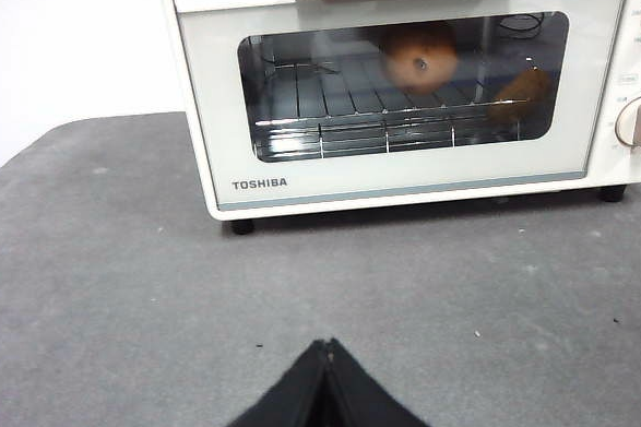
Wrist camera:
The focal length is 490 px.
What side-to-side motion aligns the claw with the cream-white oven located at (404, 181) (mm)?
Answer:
61 millimetres right
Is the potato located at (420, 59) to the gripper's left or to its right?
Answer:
right
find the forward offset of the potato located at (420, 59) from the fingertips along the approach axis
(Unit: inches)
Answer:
10.2 inches
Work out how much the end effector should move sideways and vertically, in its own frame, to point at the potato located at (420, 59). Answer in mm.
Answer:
64 millimetres right / 77 millimetres up
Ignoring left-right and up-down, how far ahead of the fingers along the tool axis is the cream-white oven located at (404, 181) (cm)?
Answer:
27.6 centimetres
